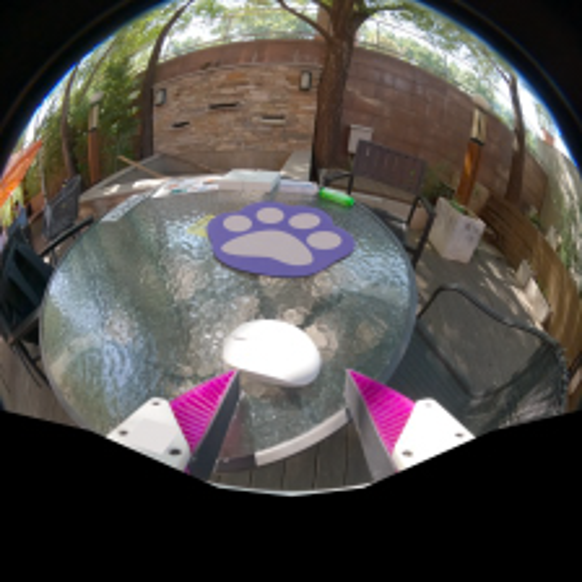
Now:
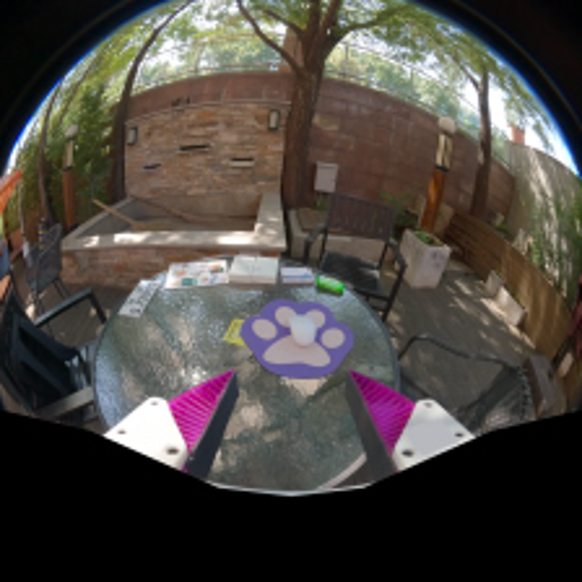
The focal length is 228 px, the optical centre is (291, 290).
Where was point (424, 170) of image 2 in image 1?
[461, 146]
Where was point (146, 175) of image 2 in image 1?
[175, 132]
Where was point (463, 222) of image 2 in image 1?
[498, 205]
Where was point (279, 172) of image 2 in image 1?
[310, 131]
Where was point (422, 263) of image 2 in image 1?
[454, 233]
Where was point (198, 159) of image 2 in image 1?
[228, 117]
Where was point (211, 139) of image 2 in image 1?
[242, 97]
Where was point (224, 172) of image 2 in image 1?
[254, 129]
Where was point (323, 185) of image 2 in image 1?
[357, 147]
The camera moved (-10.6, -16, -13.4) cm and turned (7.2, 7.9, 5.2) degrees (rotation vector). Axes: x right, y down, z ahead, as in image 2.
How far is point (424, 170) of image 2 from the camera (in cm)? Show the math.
Match in image 1: (461, 146)
Lens distortion: too large to triangulate
Depth ≈ 306.4 cm
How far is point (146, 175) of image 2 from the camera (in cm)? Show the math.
Match in image 1: (175, 132)
Lens distortion: too large to triangulate
Depth ≈ 264.3 cm
